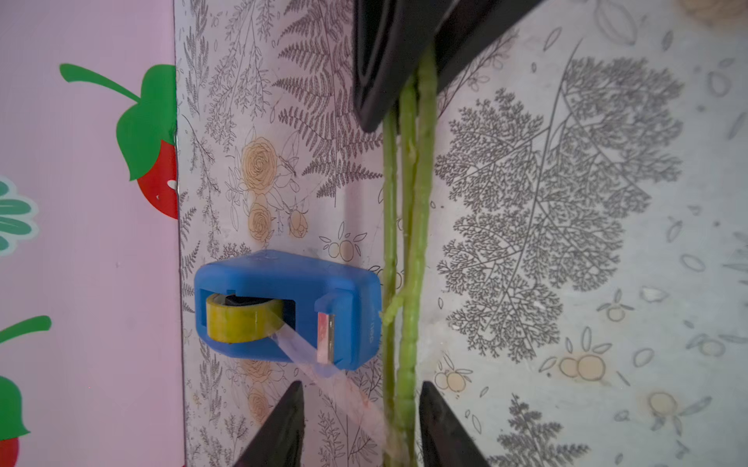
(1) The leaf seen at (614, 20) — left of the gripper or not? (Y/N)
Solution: N
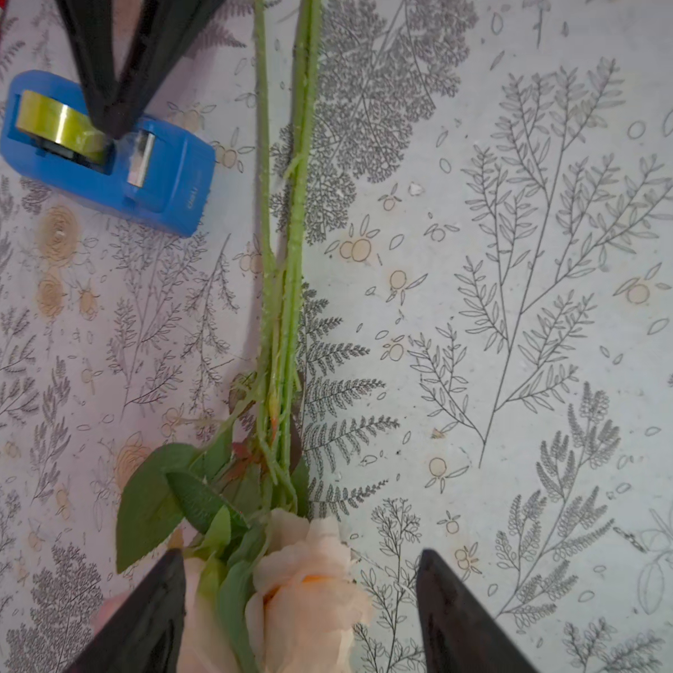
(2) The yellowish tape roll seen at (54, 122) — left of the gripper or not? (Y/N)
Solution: Y
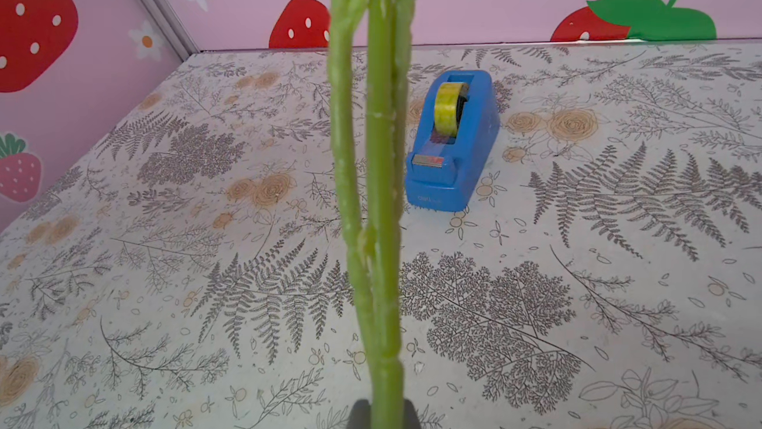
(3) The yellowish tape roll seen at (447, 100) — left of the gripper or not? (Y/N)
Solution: N
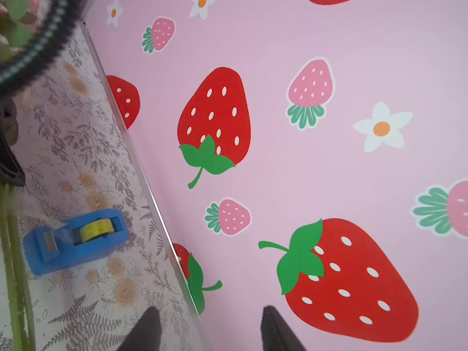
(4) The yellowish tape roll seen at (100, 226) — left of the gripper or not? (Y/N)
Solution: Y
